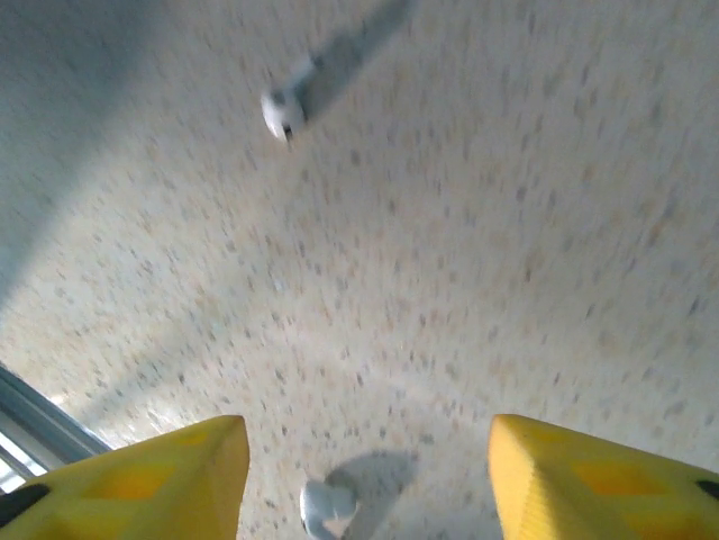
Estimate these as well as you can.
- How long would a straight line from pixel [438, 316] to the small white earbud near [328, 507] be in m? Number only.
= 0.093
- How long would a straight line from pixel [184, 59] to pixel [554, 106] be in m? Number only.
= 0.161
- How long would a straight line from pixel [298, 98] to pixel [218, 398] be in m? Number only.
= 0.139
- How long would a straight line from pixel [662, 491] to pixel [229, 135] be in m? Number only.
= 0.189
